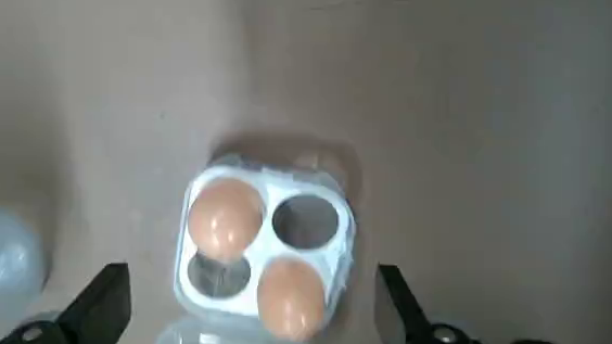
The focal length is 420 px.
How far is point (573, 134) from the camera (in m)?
0.26
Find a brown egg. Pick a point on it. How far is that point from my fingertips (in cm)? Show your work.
Where the fingertips would meet: at (255, 271), depth ≈ 15.6 cm
Brown egg: at (291, 287), depth ≈ 25.7 cm
Forward = object depth - fingertip depth = 25.7 - 15.6 = 10.1 cm
Right of the fingertips ≈ 1.7 cm
Down from the fingertips ≈ 4.2 cm
Distance = √(forward² + right² + down²) = √(10.1² + 1.7² + 4.2²) = 11.1 cm
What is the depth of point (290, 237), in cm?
27.8
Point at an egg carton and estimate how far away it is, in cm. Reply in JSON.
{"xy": [214, 291], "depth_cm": 27.9}
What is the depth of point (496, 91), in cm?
26.0
